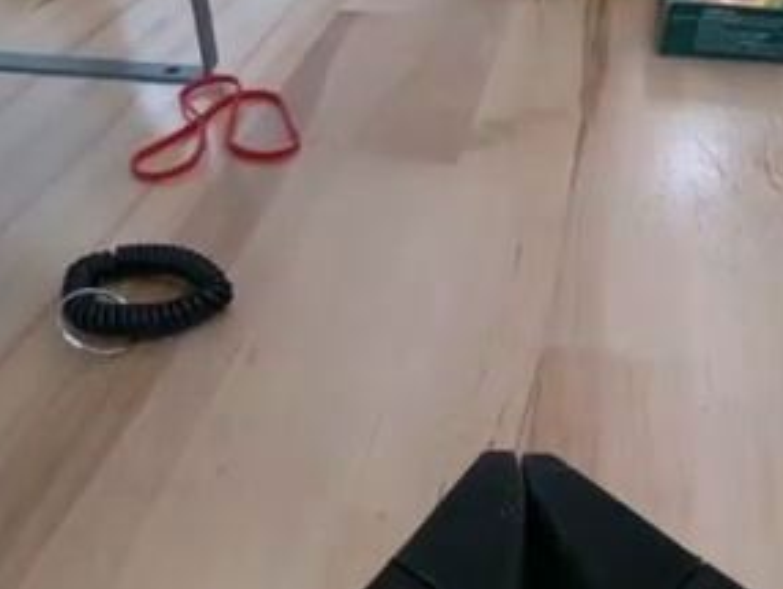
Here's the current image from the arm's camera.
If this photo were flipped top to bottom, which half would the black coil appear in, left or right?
left
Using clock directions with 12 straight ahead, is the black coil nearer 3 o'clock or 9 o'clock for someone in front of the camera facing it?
3 o'clock
